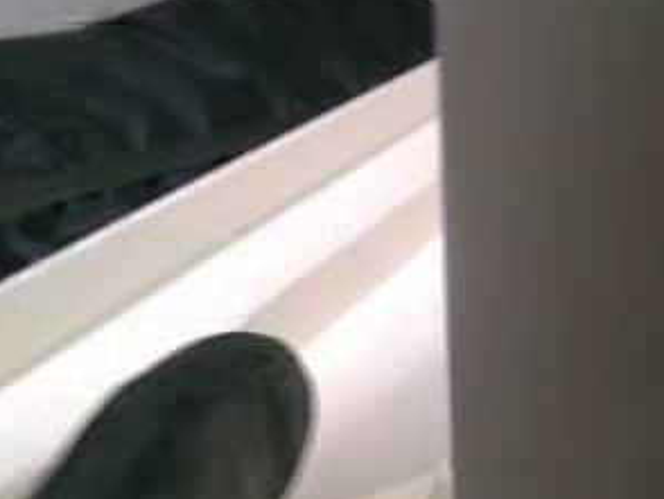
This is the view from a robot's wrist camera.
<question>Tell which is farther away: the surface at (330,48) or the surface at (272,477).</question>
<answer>the surface at (330,48)</answer>
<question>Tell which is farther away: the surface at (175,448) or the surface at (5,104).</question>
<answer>the surface at (5,104)</answer>
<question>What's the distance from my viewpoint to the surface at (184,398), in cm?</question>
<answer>8.4 cm</answer>
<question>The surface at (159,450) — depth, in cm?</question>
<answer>7.3 cm</answer>
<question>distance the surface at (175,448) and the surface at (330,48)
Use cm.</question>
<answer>42.7 cm</answer>
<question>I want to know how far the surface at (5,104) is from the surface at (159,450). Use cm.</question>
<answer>32.8 cm</answer>
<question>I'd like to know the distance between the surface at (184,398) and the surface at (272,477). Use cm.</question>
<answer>1.2 cm</answer>
